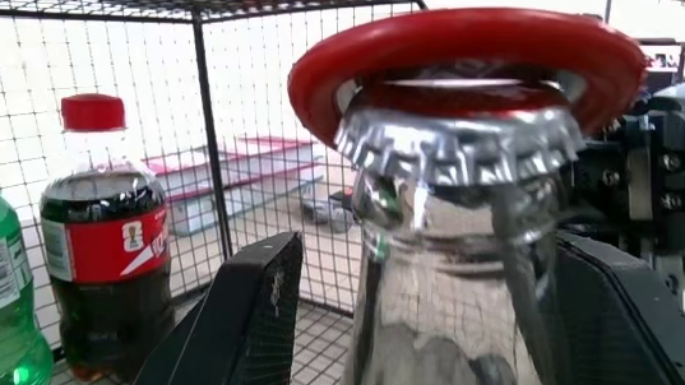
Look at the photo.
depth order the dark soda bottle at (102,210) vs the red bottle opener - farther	the dark soda bottle
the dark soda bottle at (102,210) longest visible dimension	6.2 inches
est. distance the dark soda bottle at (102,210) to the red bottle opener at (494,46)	10.1 inches
